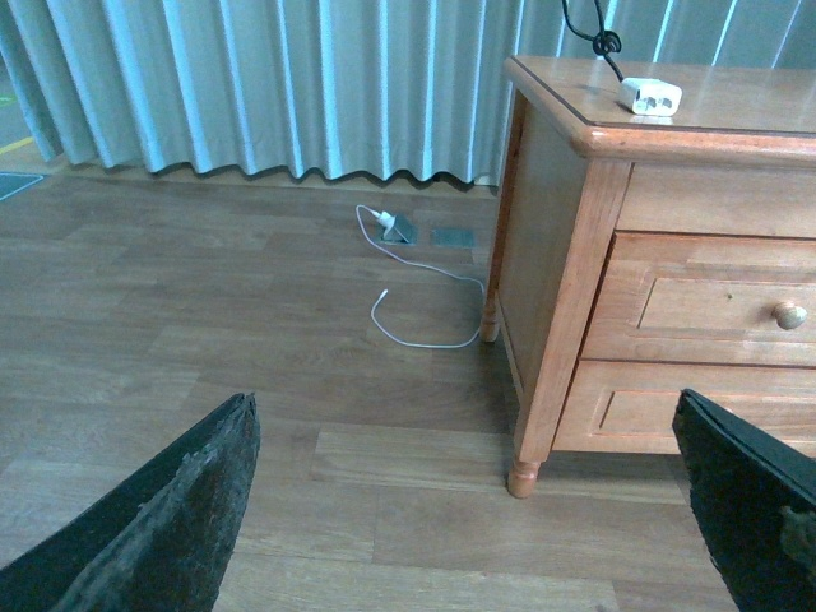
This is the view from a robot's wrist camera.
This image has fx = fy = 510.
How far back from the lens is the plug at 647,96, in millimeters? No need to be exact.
425 millimeters
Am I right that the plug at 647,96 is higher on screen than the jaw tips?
yes
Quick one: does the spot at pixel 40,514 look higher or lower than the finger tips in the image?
lower
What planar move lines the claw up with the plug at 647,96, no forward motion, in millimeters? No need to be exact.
right: 194 millimeters; up: 15 millimeters
